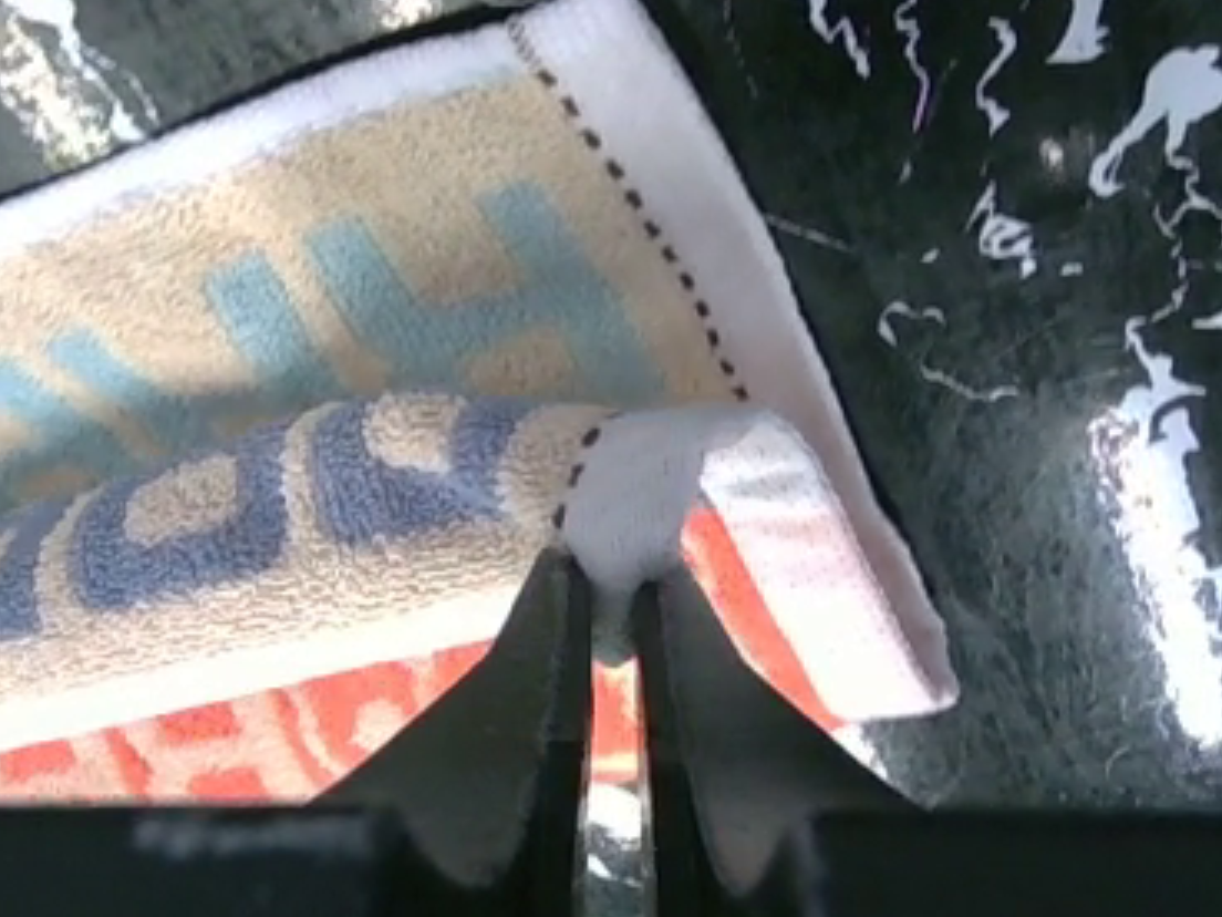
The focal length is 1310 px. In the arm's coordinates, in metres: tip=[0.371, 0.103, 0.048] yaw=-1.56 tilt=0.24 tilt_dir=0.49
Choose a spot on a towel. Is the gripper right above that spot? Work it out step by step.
Towel: at (237, 413)
Spot straight below the gripper: (648, 385)
Error right in the picture: about -0.060 m
Error up in the picture: about -0.007 m
Picture right, in the arm's axes = (cos(yaw), sin(yaw)) = (cos(-1.56), sin(-1.56)) = (0.011, -1.000)
Picture up, in the arm's axes = (-sin(yaw), cos(yaw)) = (1.000, 0.011)
Move = error right * picture right + error up * picture up = -0.060 * (0.011, -1.000) + (-0.007) * (1.000, 0.011) = (-0.008, 0.060) m
New position = tip + move = (0.371, 0.103) + (-0.008, 0.060) = (0.363, 0.163) m
Distance to move = sqrt((-0.008)^2 + 0.060^2) = 0.061 m
Lined up (within 0.02 m)? 0.061 >= 0.02, so no
